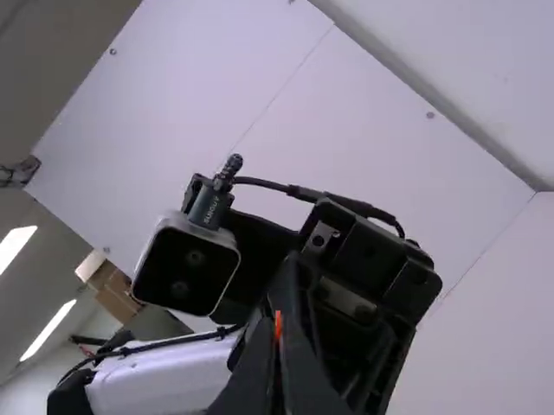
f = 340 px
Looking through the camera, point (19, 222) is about 266 centimetres away.
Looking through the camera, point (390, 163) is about 78 centimetres away.
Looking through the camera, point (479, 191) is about 78 centimetres away.
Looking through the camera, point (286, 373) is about 6 centimetres away.
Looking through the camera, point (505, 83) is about 60 centimetres away.
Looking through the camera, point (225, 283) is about 16 centimetres away.
